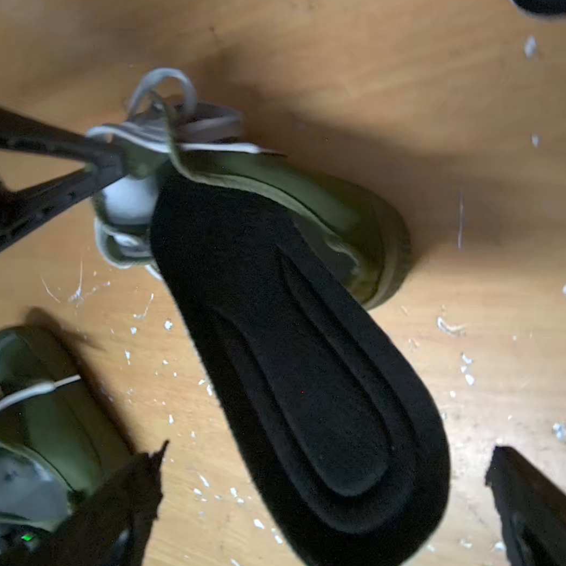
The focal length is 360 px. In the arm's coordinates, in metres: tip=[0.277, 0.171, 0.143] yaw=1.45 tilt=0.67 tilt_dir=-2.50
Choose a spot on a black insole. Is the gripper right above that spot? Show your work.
Black insole: pixel (332, 415)
Spot straight below the gripper: (357, 427)
Error right in the picture ≈ -0.009 m
Error up in the picture ≈ 0.002 m
Picture right, in the arm's axes = (cos(yaw), sin(yaw)) = (cos(1.45), sin(1.45)) = (0.121, 0.993)
Picture up, in the arm's axes = (-sin(yaw), cos(yaw)) = (-0.993, 0.121)
Move = error right × picture right + error up × picture up = -0.009 × (0.121, 0.993) + 0.002 × (-0.993, 0.121) = (-0.003, -0.009) m
Goal = tip + move = (0.277, 0.171) + (-0.003, -0.009) = (0.274, 0.162) m
Distance to move = √((-0.003)² + (-0.009)²) = 0.009 m
Lined up (within 0.02 m)? 0.009 < 0.02, so yes
